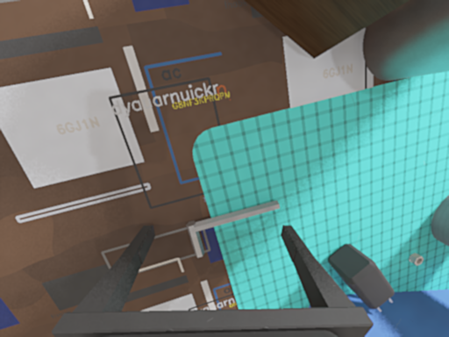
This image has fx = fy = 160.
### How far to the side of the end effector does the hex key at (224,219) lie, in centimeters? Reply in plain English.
The side-to-side move that centers the gripper on the hex key at (224,219) is 0.4 centimeters right.

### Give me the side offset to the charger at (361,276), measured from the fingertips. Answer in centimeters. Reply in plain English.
The horizontal offset in the image from the tool tip to the charger at (361,276) is 10.8 centimeters right.

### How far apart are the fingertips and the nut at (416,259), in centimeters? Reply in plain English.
Measured from the fingertips, the nut at (416,259) is 20.6 centimeters away.

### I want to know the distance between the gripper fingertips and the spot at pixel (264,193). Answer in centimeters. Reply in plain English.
The separation between the fingertips and the spot at pixel (264,193) measures 4.3 centimeters.

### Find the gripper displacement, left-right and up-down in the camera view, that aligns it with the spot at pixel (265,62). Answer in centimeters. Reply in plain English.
The gripper is lined up with the spot at pixel (265,62) once it moves 3.1 centimeters right and 10.6 centimeters up.

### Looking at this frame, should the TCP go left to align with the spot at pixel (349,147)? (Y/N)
N

